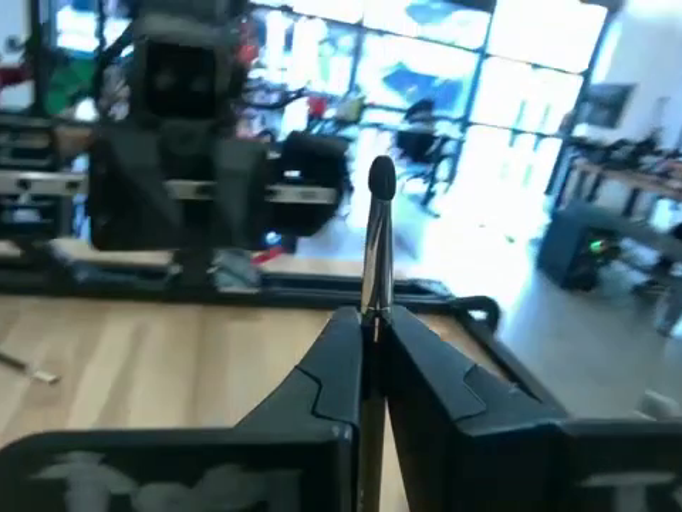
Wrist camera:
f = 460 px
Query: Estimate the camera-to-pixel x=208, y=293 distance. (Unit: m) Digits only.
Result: 0.57
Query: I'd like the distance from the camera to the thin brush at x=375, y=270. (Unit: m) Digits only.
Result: 0.11
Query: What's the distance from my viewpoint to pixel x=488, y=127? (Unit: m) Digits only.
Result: 4.77
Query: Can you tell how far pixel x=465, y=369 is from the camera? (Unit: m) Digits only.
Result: 0.07
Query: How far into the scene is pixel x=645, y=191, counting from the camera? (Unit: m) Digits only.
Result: 2.95
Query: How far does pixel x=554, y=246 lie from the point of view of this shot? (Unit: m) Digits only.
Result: 3.22
